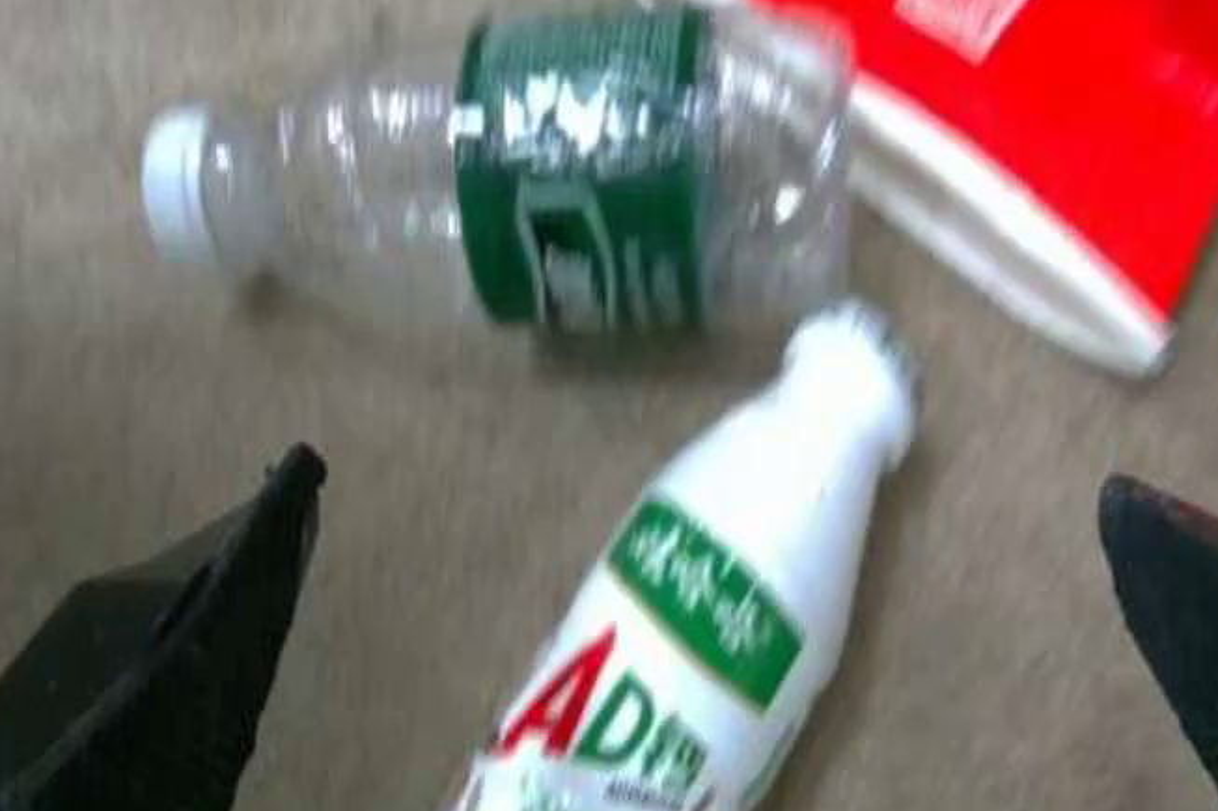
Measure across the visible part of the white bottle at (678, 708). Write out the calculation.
Physical size ~ 4.9 cm
Endpoints: (555, 637), (778, 765)
Size in pixels = sqrt((778 - 555)**2 + (765 - 637)**2) = 257 px
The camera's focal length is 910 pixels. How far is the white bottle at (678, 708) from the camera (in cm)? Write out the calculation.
Distance from the camera = focal length * physical size / size in pixels = 910 * 4.9 / 257 = 17.4 cm
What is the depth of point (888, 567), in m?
0.191
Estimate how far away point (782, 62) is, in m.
0.202
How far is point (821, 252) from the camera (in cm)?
20.7
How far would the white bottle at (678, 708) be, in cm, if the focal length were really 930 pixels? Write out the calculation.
Distance from the camera = focal length * physical size / size in pixels = 930 * 4.9 / 257 = 17.7 cm
